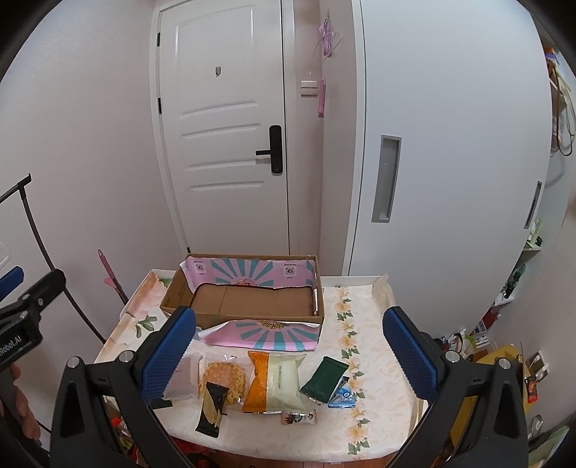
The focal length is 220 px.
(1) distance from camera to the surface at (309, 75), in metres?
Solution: Roughly 0.873 m from the viewpoint.
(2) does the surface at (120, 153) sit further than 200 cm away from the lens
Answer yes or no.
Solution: no
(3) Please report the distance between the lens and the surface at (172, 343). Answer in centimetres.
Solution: I'd estimate 8.0 cm.
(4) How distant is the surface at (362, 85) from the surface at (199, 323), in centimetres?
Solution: Somewhere around 53.4 cm.
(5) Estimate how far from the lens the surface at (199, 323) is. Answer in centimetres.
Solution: Depth: 36.6 cm.
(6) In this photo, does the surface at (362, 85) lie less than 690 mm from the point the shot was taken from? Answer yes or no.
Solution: yes
